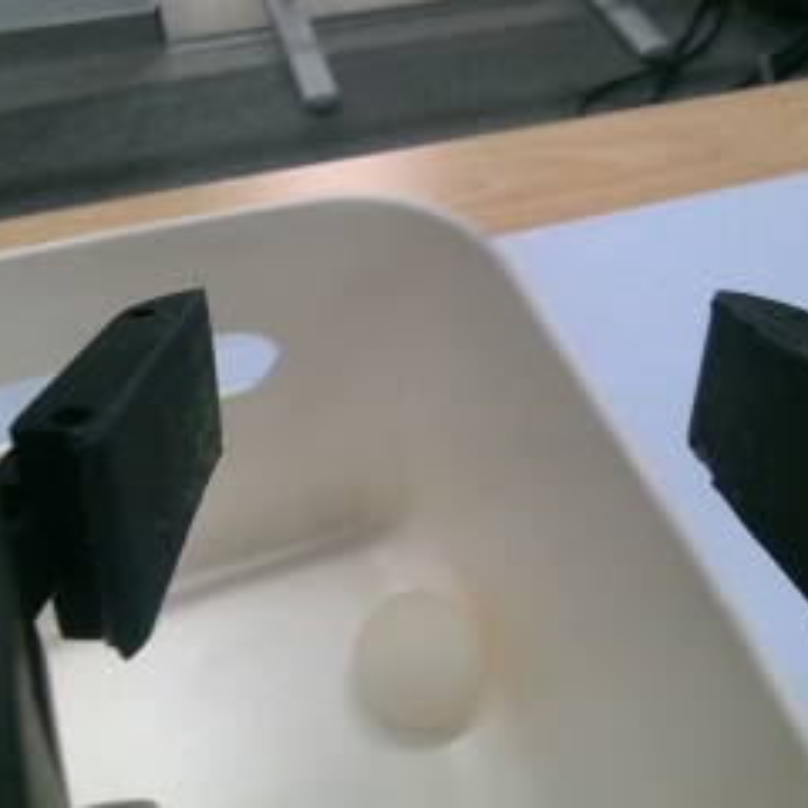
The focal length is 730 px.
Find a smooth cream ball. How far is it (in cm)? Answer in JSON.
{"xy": [419, 664], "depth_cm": 24.0}
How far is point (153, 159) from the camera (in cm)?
142.4
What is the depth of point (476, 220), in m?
0.407
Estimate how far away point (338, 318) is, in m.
0.187
